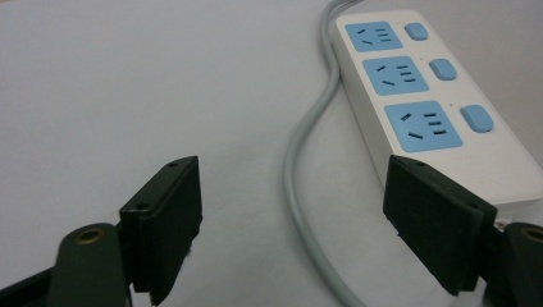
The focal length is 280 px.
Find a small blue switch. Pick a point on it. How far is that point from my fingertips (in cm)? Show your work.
Where the fingertips would meet: at (295, 172), depth ≈ 11.4 cm
Small blue switch: at (475, 115), depth ≈ 16.2 cm
Ahead = object depth − fingertip depth = 16.2 − 11.4 = 4.8 cm
Right of the fingertips ≈ 11.0 cm
Down from the fingertips ≈ -3.0 cm
Straight-line distance = √(ahead² + right² + down²) = √(4.8² + 11.0² + (-3.0)²) = 12.4 cm
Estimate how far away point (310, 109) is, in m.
0.20
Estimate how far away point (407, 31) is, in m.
0.21
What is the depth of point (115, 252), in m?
0.06
